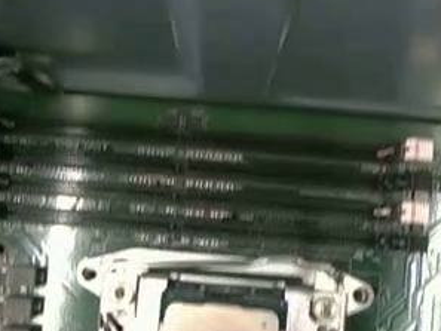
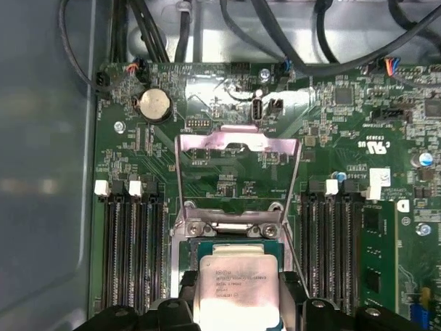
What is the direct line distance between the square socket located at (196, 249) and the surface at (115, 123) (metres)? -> 0.096 metres.
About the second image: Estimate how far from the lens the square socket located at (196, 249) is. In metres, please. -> 0.164 metres.
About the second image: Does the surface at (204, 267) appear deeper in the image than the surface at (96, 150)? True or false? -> False.
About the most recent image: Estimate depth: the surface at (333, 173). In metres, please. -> 0.183 metres.
